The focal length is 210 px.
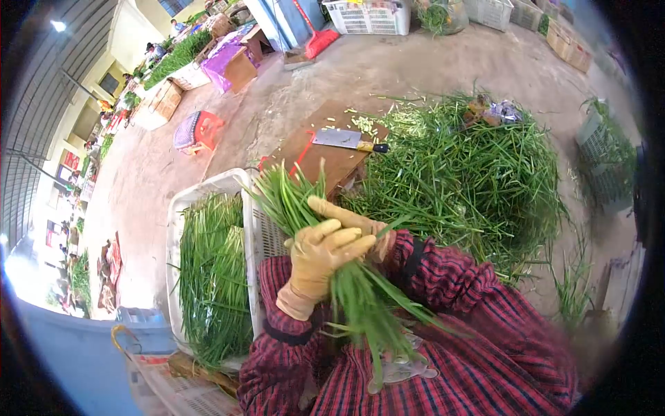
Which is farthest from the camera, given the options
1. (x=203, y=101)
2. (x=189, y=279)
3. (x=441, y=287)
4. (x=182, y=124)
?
(x=203, y=101)

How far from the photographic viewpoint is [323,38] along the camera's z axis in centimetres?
132.7

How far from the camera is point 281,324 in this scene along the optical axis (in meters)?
0.294

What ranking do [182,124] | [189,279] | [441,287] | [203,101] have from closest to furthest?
[441,287]
[189,279]
[182,124]
[203,101]

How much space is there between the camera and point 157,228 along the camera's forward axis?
1.243m

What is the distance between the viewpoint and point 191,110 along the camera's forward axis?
62.42 inches

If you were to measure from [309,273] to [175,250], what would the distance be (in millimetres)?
739

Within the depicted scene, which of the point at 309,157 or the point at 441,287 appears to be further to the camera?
the point at 309,157

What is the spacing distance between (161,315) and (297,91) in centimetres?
173.7

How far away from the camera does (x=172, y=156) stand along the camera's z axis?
4.779 feet

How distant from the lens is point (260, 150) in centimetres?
118.7

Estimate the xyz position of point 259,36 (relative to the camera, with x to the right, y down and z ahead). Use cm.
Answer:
(-58.0, -136.3, 136.7)

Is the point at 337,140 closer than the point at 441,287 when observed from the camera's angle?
No

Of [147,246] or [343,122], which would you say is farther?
[147,246]

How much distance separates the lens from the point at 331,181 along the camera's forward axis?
2.227ft

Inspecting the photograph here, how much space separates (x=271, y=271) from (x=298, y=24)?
1.865 metres

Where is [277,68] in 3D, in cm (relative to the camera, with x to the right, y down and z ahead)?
(-38.5, -97.6, 139.6)

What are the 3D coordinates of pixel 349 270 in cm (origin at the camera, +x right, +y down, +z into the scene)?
(3.1, 10.3, 28.0)

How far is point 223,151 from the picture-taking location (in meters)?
1.214

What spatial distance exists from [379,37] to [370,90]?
659mm

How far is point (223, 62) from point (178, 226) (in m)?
1.230

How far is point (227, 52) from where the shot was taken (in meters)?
1.305

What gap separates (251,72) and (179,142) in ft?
2.536
